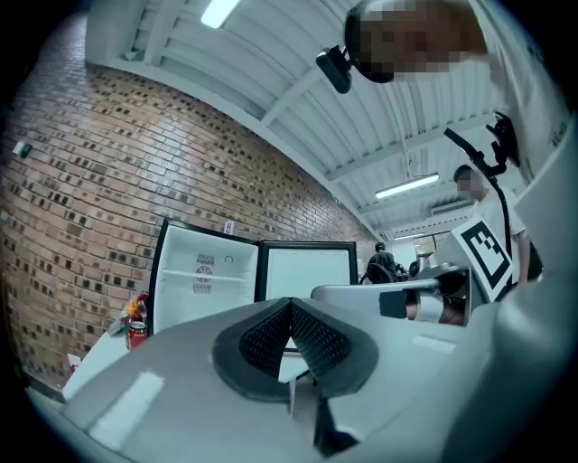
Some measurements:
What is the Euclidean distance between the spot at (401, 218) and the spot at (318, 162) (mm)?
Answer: 3245 mm
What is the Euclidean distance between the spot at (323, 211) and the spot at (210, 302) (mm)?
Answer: 1752 mm
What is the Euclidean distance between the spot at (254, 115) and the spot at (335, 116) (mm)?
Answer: 1053 mm
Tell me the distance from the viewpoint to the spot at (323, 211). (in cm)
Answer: 194.1 cm
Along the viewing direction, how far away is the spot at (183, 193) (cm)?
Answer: 72.9 cm
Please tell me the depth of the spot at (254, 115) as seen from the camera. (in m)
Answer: 1.406 m
